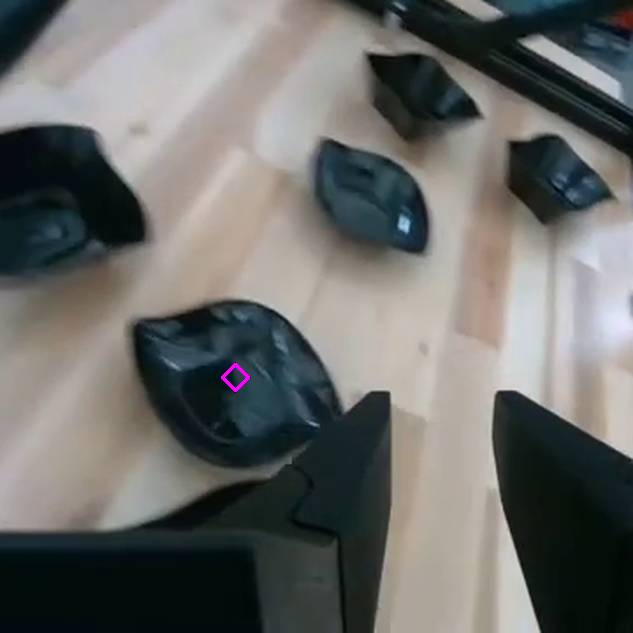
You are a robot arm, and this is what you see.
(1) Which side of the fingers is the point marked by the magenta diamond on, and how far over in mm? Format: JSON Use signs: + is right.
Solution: {"right_mm": -87}
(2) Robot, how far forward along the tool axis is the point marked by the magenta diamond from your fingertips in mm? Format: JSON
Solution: {"answer_mm": 151}
